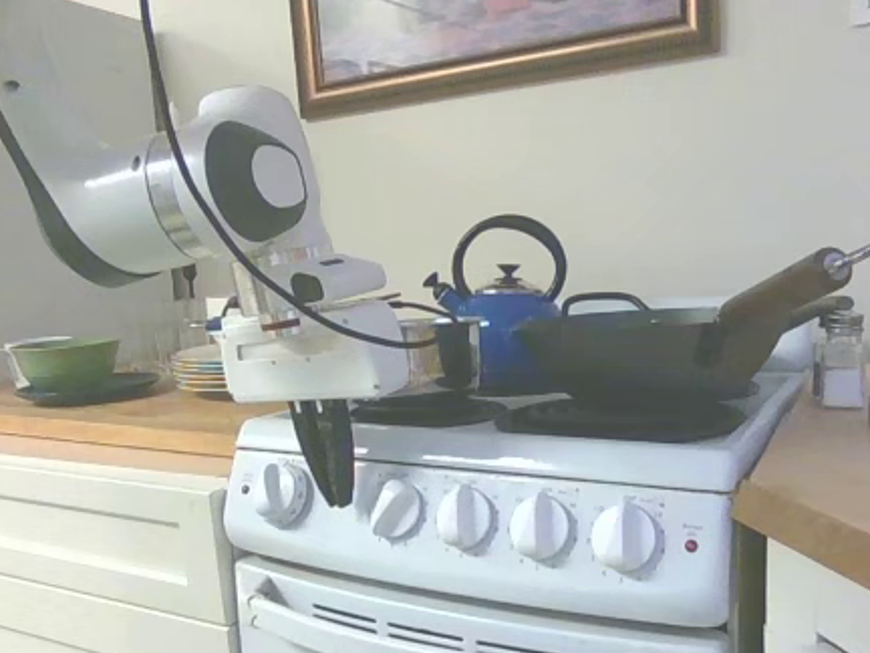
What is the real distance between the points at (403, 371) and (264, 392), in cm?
14.6
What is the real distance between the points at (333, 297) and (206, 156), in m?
0.134
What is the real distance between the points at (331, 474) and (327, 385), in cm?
8.6
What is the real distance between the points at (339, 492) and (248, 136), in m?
0.306
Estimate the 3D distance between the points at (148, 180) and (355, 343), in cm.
18.3
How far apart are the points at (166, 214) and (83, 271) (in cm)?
8.8
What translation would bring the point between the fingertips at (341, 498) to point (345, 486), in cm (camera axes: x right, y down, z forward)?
0.5, -1.2, -1.0
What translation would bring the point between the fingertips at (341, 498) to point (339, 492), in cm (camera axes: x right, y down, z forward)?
0.1, -0.8, -1.5
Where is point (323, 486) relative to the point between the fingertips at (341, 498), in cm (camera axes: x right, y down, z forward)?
-1.4, -1.2, -0.8
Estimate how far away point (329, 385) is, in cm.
64.7
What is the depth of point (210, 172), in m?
0.523
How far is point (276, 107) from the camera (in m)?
0.622
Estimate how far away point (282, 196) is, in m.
0.569
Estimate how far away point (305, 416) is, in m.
0.686
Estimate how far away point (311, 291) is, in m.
0.610
